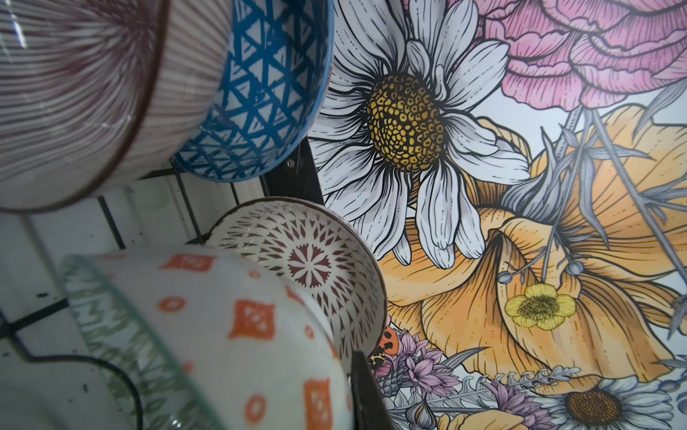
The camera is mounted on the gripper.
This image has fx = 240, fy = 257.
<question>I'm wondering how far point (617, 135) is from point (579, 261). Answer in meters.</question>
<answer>0.118 m</answer>
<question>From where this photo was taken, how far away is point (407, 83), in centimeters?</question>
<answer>25.8 cm</answer>
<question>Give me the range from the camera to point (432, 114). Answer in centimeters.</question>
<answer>25.9 cm</answer>
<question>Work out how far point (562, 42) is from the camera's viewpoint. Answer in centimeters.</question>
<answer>21.1 cm</answer>
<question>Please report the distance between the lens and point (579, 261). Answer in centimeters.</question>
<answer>25.5 cm</answer>
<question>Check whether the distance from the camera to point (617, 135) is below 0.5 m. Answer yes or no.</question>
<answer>Yes</answer>
